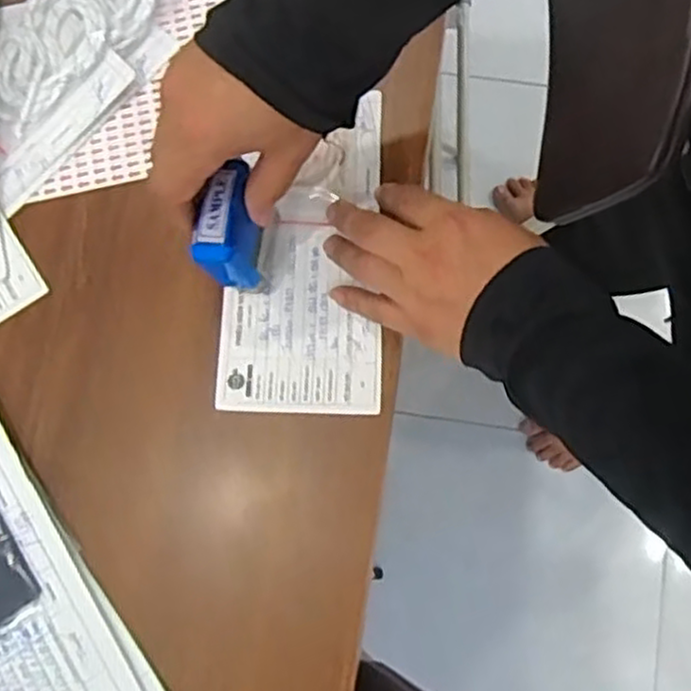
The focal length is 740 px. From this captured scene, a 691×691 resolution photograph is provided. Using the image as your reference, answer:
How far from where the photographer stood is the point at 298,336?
45.5 centimetres

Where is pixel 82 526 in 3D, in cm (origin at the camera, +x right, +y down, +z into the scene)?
(-15.0, 10.3, 44.6)

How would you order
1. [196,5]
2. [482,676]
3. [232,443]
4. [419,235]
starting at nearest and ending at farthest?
[419,235]
[232,443]
[196,5]
[482,676]

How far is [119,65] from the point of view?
1.587ft

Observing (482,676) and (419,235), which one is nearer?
(419,235)

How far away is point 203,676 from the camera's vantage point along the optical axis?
0.434 meters

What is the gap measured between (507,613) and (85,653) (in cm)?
82.9

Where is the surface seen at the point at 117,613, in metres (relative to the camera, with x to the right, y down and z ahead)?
(-0.128, 0.151, 0.441)

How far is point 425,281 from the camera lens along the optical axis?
39.8cm

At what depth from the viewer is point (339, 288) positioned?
1.473 feet

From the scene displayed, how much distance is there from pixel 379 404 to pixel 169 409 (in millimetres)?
125

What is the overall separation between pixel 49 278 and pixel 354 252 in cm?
19.9

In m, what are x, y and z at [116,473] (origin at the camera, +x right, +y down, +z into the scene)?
(-0.132, 0.073, 0.447)

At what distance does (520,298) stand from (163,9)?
31.6 centimetres

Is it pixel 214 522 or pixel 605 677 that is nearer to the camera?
pixel 214 522

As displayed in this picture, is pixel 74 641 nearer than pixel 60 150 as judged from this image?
Yes

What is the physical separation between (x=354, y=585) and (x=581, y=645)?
0.837 meters

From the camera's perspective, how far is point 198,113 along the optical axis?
0.334 meters

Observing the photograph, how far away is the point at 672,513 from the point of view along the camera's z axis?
0.297 m

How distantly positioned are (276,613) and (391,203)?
24.4 centimetres

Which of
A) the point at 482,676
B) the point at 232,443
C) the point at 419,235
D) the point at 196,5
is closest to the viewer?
the point at 419,235

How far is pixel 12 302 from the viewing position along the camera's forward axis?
47.5 cm

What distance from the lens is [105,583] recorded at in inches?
17.41
